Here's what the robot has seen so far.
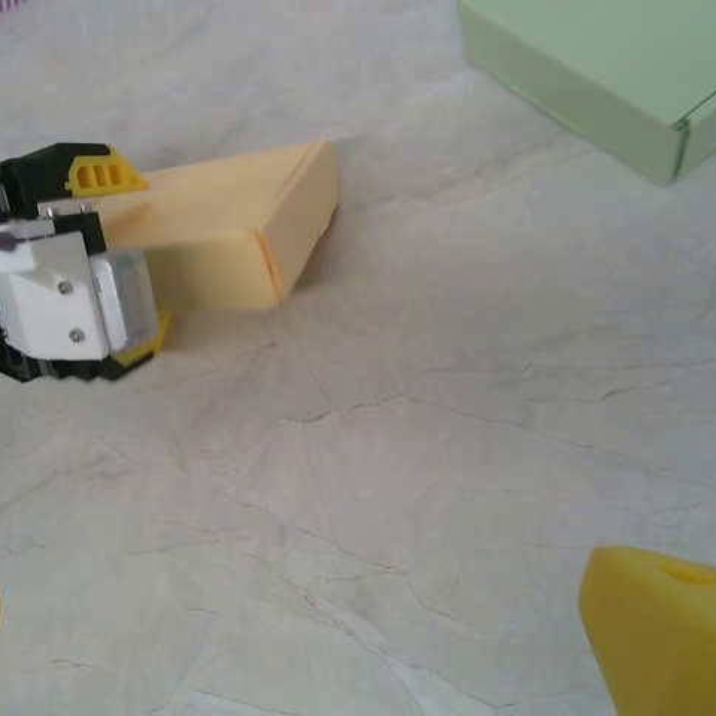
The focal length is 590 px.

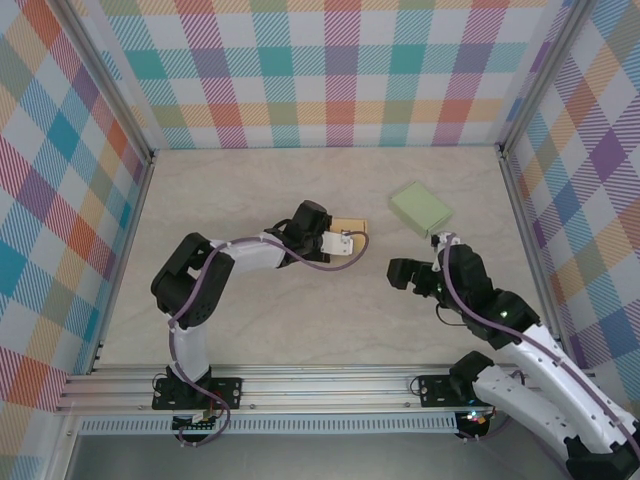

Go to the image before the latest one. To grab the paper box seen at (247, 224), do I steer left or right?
left

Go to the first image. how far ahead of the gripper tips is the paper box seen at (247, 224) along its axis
214 mm

